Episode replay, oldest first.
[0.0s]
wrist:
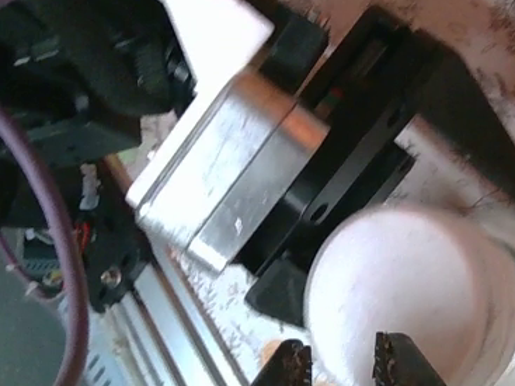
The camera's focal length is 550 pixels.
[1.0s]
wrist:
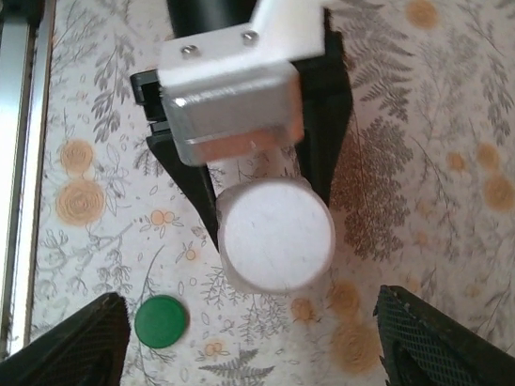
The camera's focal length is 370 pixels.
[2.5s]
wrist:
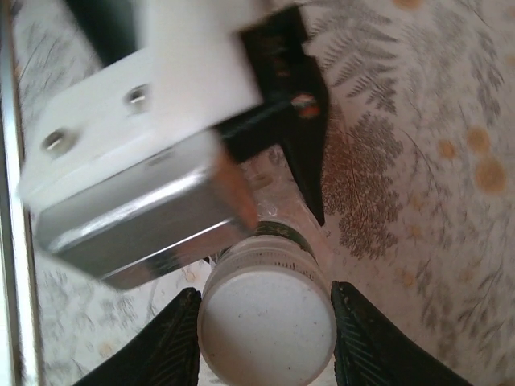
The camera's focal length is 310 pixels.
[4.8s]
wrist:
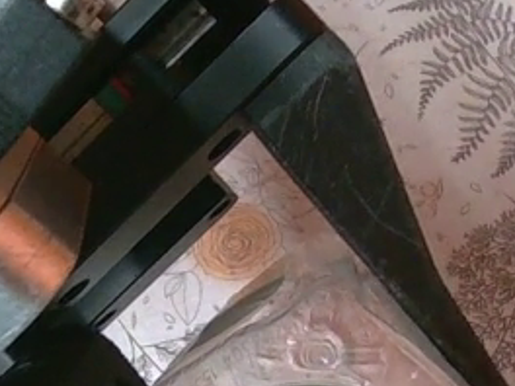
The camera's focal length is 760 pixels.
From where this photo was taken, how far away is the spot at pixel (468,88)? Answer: 38.0 centimetres from the camera.
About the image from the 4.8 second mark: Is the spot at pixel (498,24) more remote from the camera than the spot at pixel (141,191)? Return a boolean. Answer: true
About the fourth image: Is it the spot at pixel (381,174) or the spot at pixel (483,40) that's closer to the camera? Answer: The nearer one is the spot at pixel (381,174).
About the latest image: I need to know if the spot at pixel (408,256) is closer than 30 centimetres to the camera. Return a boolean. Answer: true
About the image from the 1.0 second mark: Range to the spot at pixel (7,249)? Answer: The spot at pixel (7,249) sits about 28.2 centimetres away.
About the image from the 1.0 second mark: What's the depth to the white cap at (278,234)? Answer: That's 12.0 centimetres.
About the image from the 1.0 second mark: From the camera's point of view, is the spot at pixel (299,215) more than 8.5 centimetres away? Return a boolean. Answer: true
